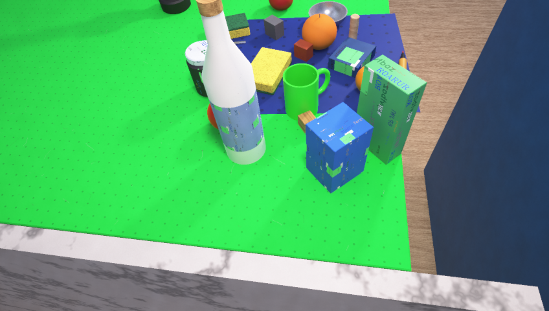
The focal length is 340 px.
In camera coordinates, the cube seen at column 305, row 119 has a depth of 64 cm.
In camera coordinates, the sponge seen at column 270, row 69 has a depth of 73 cm.
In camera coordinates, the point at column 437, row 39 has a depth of 208 cm.
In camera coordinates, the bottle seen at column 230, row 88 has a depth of 48 cm.
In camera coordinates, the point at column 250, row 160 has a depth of 62 cm.
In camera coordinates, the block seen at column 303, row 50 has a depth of 76 cm.
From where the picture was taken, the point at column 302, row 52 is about 77 cm away.
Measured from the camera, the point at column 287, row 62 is 75 cm away.
